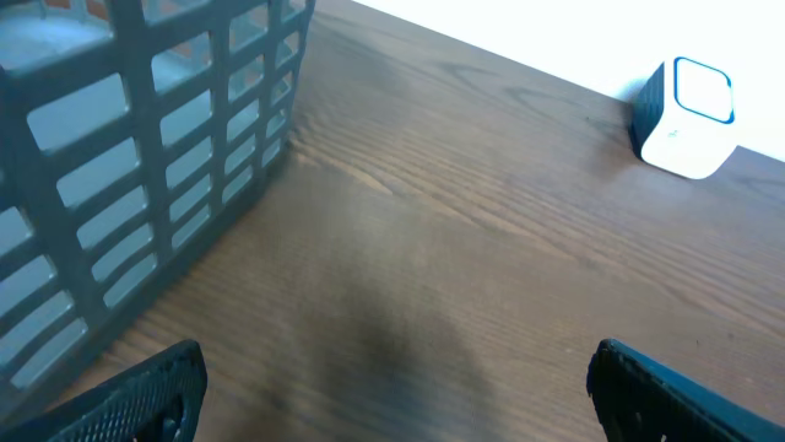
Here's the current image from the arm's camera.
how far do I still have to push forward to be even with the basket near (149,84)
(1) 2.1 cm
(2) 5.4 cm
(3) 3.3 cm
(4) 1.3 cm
(2) 5.4 cm

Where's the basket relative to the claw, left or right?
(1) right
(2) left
(2) left

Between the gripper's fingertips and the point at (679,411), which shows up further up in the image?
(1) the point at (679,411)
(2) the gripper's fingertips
(2) the gripper's fingertips

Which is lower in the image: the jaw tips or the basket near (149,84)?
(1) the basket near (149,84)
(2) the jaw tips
(2) the jaw tips

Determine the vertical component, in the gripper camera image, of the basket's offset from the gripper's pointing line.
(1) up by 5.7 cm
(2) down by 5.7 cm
(1) up by 5.7 cm

